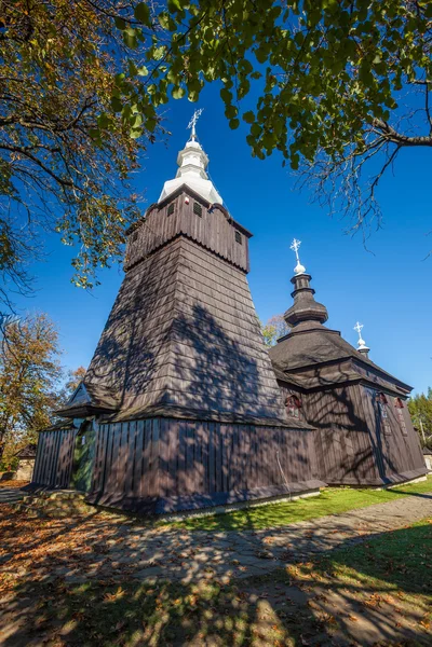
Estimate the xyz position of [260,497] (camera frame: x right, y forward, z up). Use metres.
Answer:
(1.47, 10.27, -5.72)

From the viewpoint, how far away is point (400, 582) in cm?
395

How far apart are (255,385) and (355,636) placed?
9991 mm

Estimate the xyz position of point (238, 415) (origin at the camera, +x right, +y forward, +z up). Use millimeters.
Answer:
(770, 10891, -3212)

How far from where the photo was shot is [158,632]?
9.75 ft

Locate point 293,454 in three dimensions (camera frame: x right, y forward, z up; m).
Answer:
(3.08, 12.49, -5.24)

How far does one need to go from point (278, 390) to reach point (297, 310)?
12241mm

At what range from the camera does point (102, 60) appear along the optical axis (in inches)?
259

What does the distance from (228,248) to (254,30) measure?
1294 centimetres

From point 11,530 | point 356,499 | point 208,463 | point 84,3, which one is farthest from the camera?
point 356,499

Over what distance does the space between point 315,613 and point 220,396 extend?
7.81m

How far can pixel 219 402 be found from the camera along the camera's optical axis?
10.8 metres

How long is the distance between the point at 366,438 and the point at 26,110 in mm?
17698

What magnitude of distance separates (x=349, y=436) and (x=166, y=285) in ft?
39.6

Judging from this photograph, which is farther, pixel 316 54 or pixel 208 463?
pixel 208 463

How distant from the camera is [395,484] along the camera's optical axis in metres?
16.3

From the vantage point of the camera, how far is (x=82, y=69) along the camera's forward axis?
20.2 ft

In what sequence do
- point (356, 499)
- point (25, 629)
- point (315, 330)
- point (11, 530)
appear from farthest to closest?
1. point (315, 330)
2. point (356, 499)
3. point (11, 530)
4. point (25, 629)

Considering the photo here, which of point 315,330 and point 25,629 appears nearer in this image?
point 25,629

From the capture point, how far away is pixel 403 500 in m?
12.0

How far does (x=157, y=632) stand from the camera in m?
2.97

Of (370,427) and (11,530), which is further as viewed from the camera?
(370,427)

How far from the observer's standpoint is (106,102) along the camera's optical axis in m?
6.29
